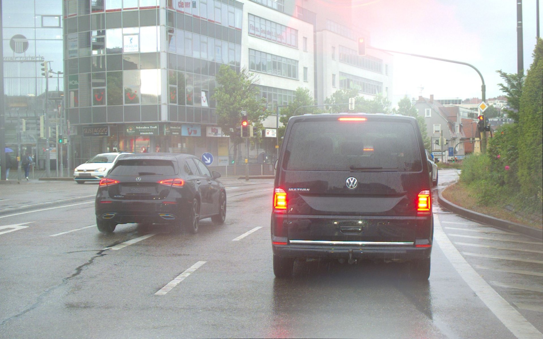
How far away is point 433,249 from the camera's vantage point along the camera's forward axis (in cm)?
1055

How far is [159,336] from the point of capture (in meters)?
8.16

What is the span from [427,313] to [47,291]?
4.08 metres

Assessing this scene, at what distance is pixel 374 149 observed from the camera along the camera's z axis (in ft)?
35.0

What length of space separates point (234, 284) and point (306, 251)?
928mm

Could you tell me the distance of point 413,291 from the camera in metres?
10.5

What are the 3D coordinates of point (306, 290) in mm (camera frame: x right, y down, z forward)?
(412, 1366, 10726)

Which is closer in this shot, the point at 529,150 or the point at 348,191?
the point at 348,191

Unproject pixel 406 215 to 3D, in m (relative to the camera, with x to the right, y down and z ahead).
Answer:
(1.51, 0.55, 10.66)

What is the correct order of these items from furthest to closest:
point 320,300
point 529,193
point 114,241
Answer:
point 529,193, point 114,241, point 320,300

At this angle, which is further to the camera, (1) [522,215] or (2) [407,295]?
(1) [522,215]

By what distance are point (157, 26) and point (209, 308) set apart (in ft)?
233

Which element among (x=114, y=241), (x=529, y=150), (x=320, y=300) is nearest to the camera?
(x=320, y=300)

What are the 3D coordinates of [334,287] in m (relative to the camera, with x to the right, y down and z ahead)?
(0.71, 1.33, 10.67)

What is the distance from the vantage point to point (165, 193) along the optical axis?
16.5 m

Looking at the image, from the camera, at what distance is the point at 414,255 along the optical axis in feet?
34.5

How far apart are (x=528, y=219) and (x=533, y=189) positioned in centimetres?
64

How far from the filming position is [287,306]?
10.6m

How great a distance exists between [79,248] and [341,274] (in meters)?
6.89

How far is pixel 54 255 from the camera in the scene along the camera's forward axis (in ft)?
45.8

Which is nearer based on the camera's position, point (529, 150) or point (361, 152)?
point (361, 152)

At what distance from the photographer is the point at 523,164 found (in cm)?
2092

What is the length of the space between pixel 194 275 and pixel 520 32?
2199cm
